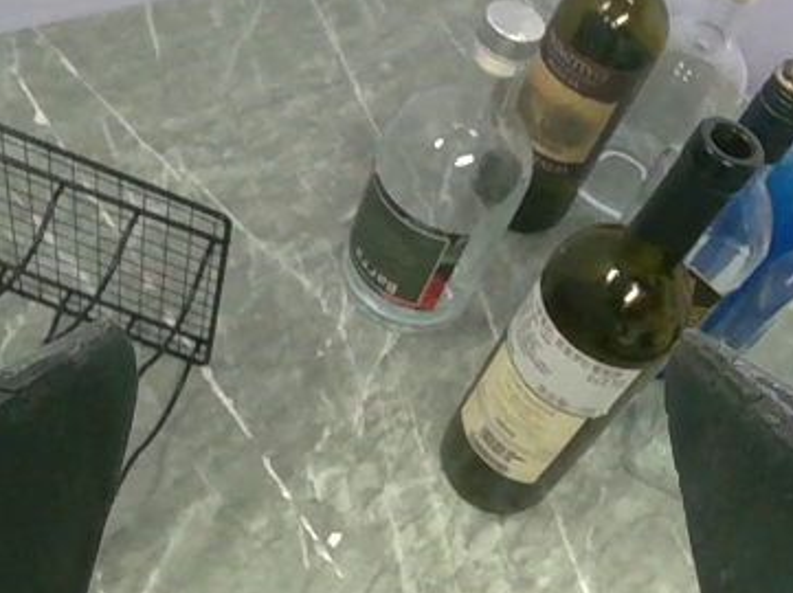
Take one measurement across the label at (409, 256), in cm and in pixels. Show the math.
Actual size ~ 6.9 cm
Edges: (356, 219), (447, 283)
Size in pixels = sqrt((447 - 356)**2 + (283 - 219)**2) = 111 px
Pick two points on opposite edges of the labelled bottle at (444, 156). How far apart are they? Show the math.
Actual size ~ 8.9 cm
Edges: (385, 128), (522, 193)
Size in pixels = sqrt((522 - 385)**2 + (193 - 128)**2) = 152 px
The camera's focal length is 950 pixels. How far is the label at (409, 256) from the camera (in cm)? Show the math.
Depth = focal length * actual size / size in pixels = 950 * 6.9 / 111 = 59.1 cm
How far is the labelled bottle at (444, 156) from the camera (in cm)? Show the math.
Depth = focal length * actual size / size in pixels = 950 * 8.9 / 152 = 55.6 cm
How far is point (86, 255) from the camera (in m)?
0.603
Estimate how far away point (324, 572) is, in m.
0.520
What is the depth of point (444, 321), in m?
0.643
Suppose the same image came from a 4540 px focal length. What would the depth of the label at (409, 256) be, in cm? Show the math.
Depth = focal length * actual size / size in pixels = 4540 * 6.9 / 111 = 282.2 cm
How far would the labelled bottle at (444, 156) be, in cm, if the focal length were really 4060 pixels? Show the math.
Depth = focal length * actual size / size in pixels = 4060 * 8.9 / 152 = 237.7 cm
